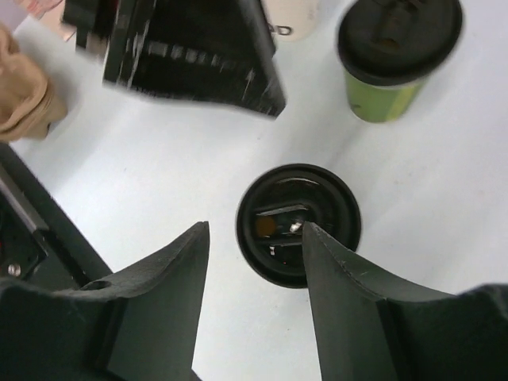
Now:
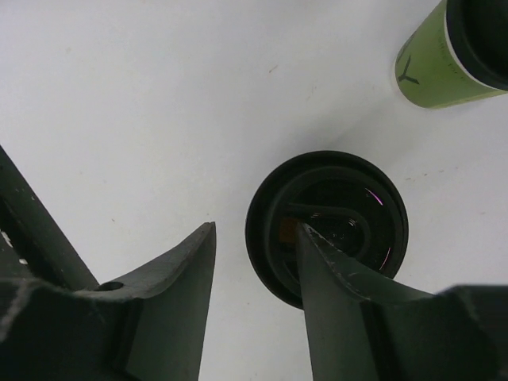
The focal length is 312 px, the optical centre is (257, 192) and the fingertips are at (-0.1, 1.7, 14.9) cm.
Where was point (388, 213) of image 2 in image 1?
[328, 194]
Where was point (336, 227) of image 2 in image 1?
[296, 214]
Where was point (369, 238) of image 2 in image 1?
[321, 216]
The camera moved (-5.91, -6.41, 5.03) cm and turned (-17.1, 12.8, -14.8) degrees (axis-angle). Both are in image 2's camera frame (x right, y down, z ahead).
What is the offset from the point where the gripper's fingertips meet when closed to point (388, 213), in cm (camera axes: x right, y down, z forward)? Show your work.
Match in image 1: (328, 194)
Lens distortion: small
Corrected for the turn = (328, 194) rotated by (17.1, -12.8, 14.8) degrees = (268, 110)
Parallax in x = 268 - 388 = -120 px
Pixels from centre = 268 - 257 = 11 px
Depth = (focal length * move right - pixels from centre * move ahead) / parallax = (312 * (-5.91) - 11 * 5.03) / (-120) = (-1843.92 - 55.33) / (-120) = -1899.25 / (-120) = 15.8 cm
Right of the camera = (x - centre x) * depth / focal length = (388 - 257) * 15.8 / 312 = 6.6 cm
Down from the camera = (y - centre y) * depth / focal length = (213 - 192) * 15.8 / 312 = 1.1 cm
From the fingertips = (right, down, depth) - fingertips = (6.6, 1.1, 15.8) - (-0.1, 1.7, 14.9) = (6.7, -0.6, 0.9) cm
Would closing now pinch that exact spot? no
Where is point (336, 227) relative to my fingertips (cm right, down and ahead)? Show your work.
Match in image 1: (296, 214)
Lens distortion: small
Corrected for the turn = (296, 214) rotated by (17.1, -12.8, 14.8) degrees = (232, 121)
Parallax in y = 121 - 227 = -106 px
Pixels from centre = 121 - 192 = -71 px
Depth = (focal length * move down - pixels from centre * move ahead) / parallax = (312 * (-6.41) - (-71) * 5.03) / (-106) = (-1999.92 - (-357.13)) / (-106) = -1642.79 / (-106) = 15.5 cm
Right of the camera = (x - centre x) * depth / focal length = (336 - 257) * 15.5 / 312 = 3.9 cm
Down from the camera = (y - centre y) * depth / focal length = (227 - 192) * 15.5 / 312 = 1.7 cm
From the fingertips = (right, down, depth) - fingertips = (3.9, 1.7, 15.5) - (-0.1, 1.7, 14.9) = (4.0, 0.0, 0.6) cm
Would closing now pinch that exact spot? maybe
